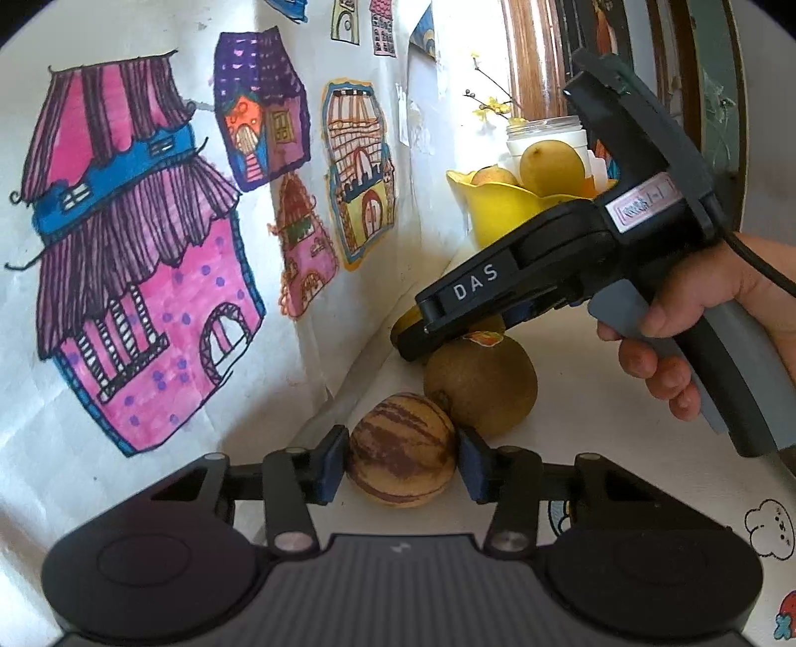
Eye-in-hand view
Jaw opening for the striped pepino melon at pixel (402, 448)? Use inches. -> 1.7in
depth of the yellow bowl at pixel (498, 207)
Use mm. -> 308mm
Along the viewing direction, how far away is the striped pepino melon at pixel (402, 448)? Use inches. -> 5.3in
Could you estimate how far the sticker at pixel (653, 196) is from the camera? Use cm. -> 10.7cm
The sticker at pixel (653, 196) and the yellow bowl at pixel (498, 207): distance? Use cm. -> 21.2cm
